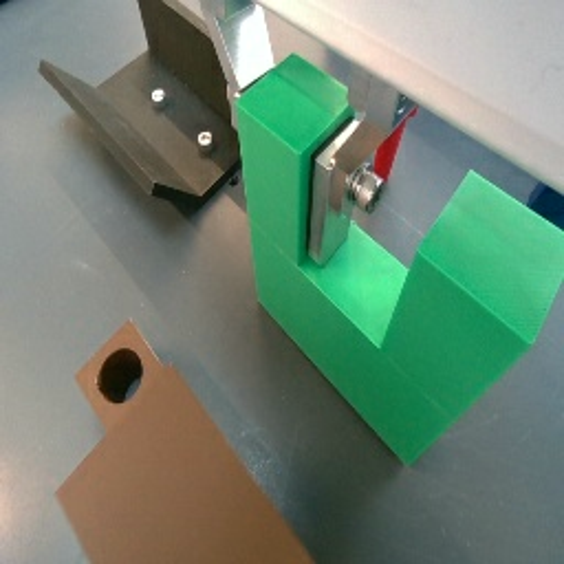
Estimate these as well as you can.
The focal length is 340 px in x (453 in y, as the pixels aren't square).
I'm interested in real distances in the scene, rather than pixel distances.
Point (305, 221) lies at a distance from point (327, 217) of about 1.0 cm.
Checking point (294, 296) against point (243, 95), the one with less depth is point (243, 95).
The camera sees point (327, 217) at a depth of 12.4 cm.
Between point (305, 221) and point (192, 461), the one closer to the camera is point (192, 461).
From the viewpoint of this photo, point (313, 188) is 12.0 cm away.
